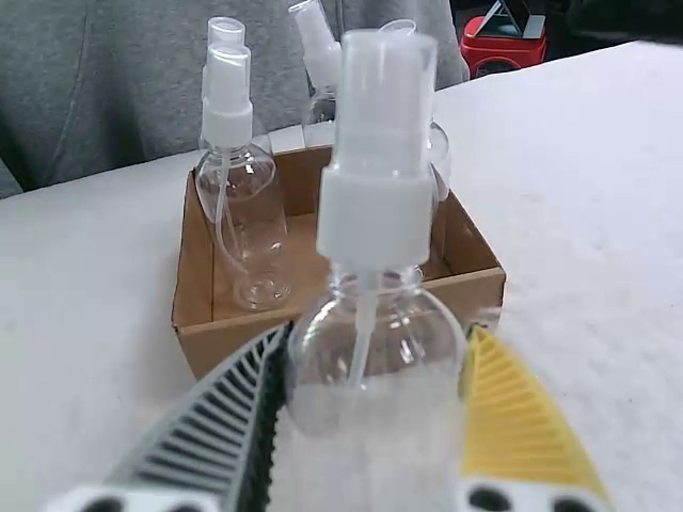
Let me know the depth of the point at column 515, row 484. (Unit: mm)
76 mm, roughly.
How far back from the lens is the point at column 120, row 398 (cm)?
27.0 cm.
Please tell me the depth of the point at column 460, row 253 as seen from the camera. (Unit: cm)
Close to 28.8 cm.
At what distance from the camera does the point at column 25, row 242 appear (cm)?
Depth: 41.2 cm.
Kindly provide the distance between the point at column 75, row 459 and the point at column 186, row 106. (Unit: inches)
That's roughly 12.8 in.
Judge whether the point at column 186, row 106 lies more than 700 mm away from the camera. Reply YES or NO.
NO
